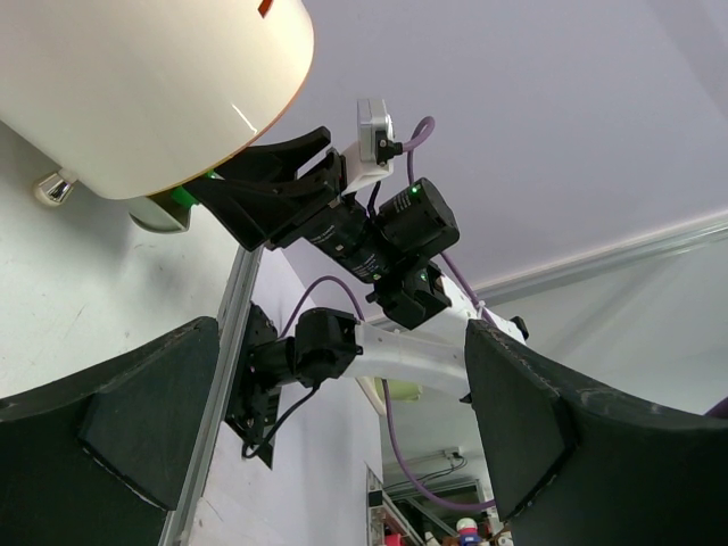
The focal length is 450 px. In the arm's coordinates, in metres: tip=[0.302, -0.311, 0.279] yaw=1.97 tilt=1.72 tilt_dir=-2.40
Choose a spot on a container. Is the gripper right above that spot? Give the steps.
Container: pixel (148, 81)
Spot straight below the gripper: left of the picture
Offset right in the picture ≈ -0.104 m (as if seen from straight overhead; perspective puts the point's pixel right of the landing spot)
Offset up in the picture ≈ 0.175 m
Picture right, in the arm's axes = (cos(yaw), sin(yaw)) = (cos(1.97), sin(1.97)) = (-0.389, 0.921)
Picture up, in the arm's axes = (-sin(yaw), cos(yaw)) = (-0.921, -0.389)
Move = offset right × picture right + offset up × picture up = -0.104 × (-0.389, 0.921) + 0.175 × (-0.921, -0.389) = (-0.121, -0.164) m
New position = tip + move = (0.302, -0.311) + (-0.121, -0.164) = (0.181, -0.475) m
Length of the move = √((-0.121)² + (-0.164)²) = 0.204 m
Lined up (within 0.02 m)? 0.204 ≥ 0.02, so no
